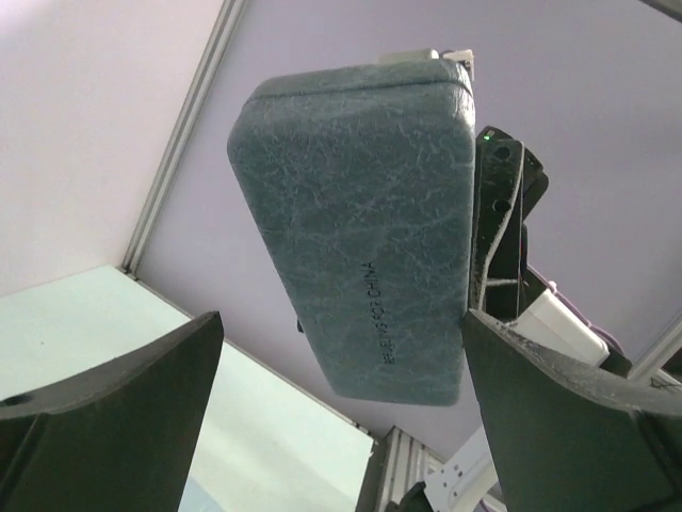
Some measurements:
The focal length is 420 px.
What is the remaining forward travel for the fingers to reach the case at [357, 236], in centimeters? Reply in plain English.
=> Roughly 0.5 centimetres.
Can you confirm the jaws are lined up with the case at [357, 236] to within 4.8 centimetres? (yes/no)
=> yes
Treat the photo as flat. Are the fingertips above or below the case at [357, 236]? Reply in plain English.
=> The fingertips appear below the case at [357, 236] in the photo.
